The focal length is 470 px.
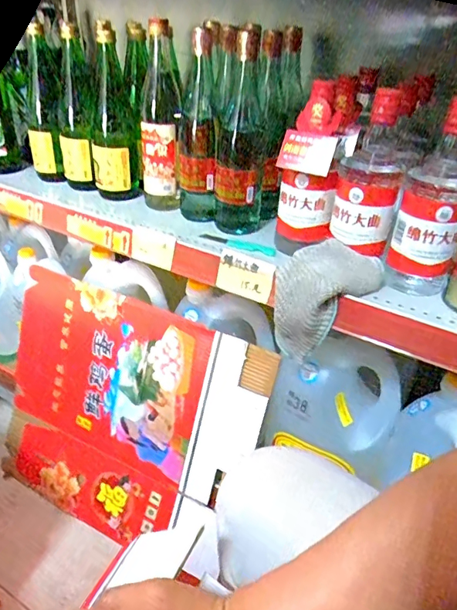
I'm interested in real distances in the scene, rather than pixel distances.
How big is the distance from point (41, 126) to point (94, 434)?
1.810 feet

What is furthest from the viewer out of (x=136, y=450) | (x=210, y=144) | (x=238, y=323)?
(x=136, y=450)

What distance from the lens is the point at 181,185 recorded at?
2.432 feet

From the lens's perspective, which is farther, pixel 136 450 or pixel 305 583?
pixel 136 450

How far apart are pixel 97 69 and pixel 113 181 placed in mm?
167

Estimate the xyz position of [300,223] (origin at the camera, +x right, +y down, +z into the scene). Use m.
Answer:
(0.099, -0.112, 0.644)

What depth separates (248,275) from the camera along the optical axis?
603 millimetres

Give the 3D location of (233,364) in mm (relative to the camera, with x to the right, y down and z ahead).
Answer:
(8, 91, 720)

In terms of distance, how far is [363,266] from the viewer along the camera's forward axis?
1.932 ft

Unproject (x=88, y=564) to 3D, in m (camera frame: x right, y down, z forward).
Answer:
(-0.237, 0.439, 0.793)

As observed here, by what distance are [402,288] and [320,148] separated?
0.203 meters

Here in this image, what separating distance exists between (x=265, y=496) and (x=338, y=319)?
0.225 m

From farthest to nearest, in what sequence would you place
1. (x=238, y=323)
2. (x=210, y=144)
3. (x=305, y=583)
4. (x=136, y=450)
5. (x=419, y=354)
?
(x=136, y=450) → (x=238, y=323) → (x=210, y=144) → (x=419, y=354) → (x=305, y=583)

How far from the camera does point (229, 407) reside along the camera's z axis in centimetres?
73.4

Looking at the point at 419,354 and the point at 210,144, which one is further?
the point at 210,144

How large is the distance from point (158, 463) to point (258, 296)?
37.6cm

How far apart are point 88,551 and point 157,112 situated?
739mm

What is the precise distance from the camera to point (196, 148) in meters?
0.683

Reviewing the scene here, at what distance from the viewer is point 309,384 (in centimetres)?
67.4

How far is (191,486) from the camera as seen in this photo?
77.8 cm

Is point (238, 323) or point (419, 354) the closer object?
point (419, 354)

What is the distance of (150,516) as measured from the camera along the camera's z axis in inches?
31.82

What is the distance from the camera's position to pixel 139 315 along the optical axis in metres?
0.776
